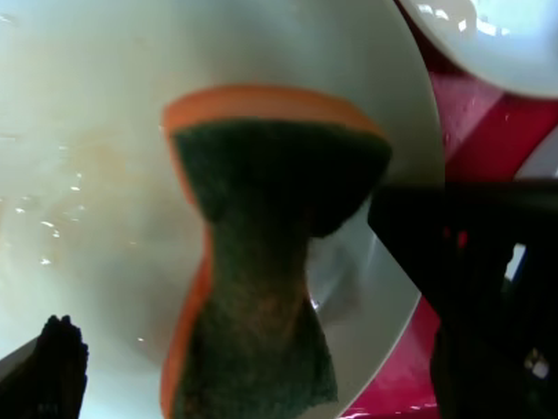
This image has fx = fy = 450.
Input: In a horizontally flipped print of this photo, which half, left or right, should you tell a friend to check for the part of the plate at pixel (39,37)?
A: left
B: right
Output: B: right
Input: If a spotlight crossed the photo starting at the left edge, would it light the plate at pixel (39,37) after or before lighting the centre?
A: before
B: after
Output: A: before
